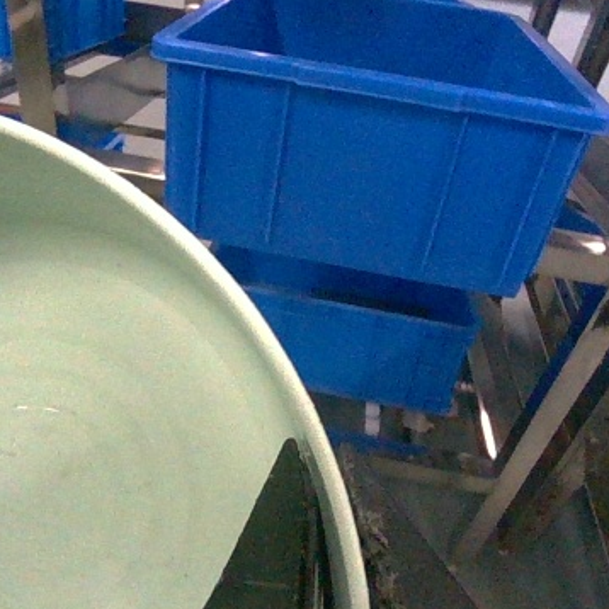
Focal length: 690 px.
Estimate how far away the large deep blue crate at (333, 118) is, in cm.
54.5
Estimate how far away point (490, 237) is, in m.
0.575
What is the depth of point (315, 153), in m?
0.555
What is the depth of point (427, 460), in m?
1.031
